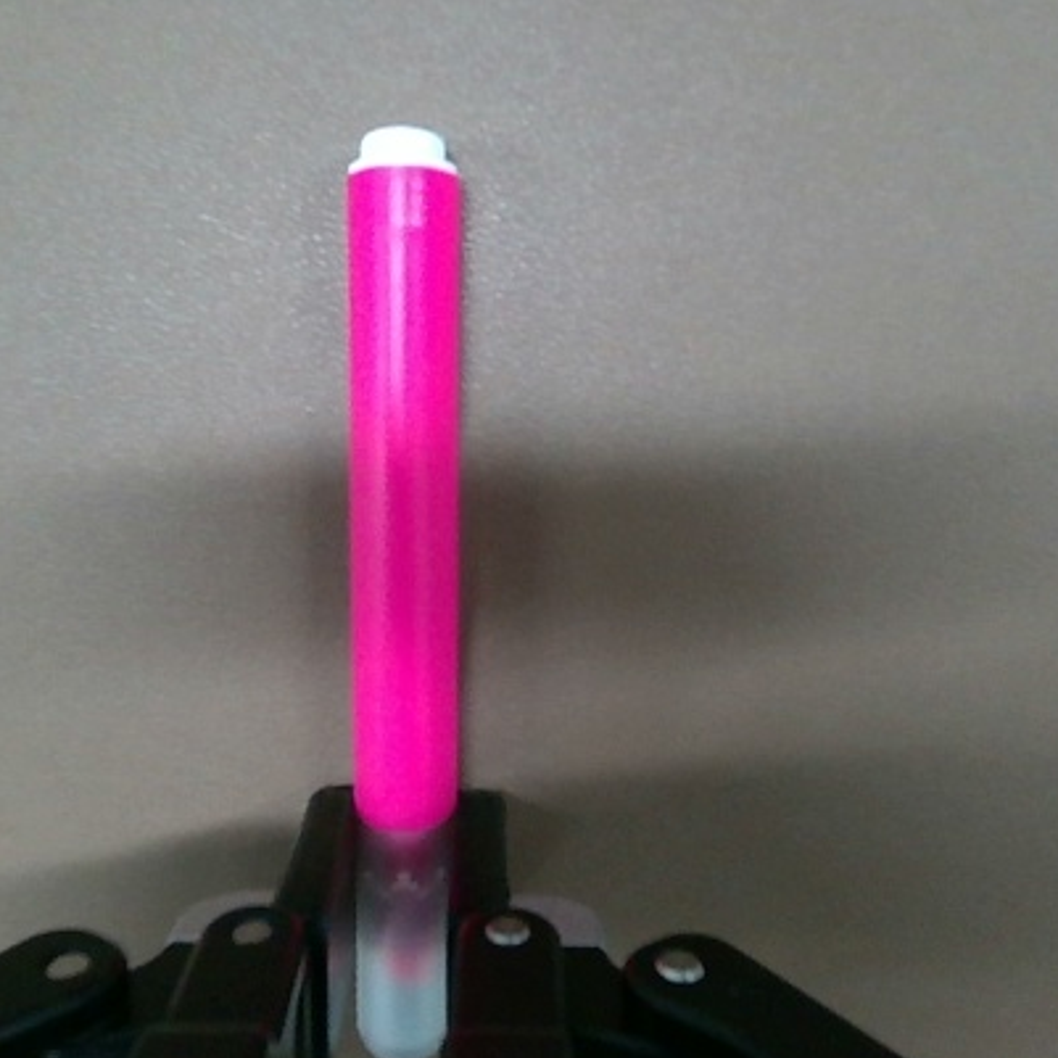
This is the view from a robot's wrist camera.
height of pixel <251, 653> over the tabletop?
Its height is 0.0 centimeters.

